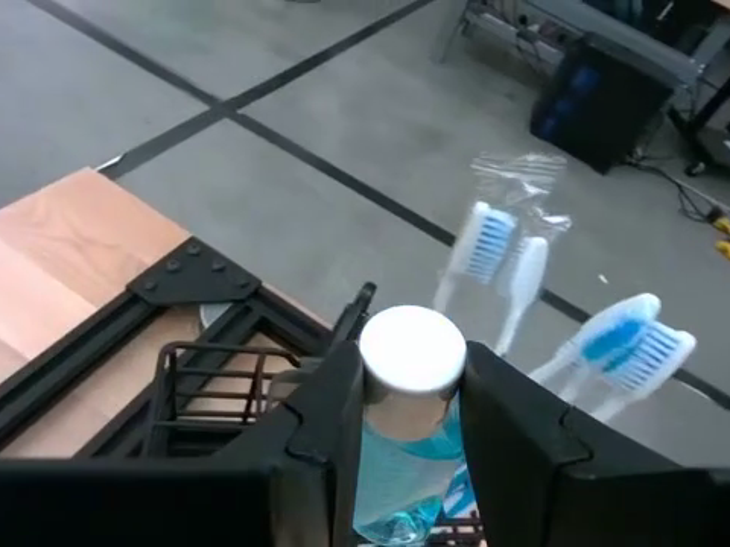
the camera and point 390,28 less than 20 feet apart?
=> Yes.
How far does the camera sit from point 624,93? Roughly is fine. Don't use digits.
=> Seven feet.
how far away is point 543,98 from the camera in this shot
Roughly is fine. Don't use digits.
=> Eight feet.
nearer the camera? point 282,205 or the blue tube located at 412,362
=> The blue tube located at 412,362.
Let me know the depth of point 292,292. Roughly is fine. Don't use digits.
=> Five feet.
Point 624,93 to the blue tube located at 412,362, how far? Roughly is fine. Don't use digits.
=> Eight feet.
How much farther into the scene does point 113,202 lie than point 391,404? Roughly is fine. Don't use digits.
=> One foot.
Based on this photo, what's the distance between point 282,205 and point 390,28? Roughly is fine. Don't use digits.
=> Six feet.
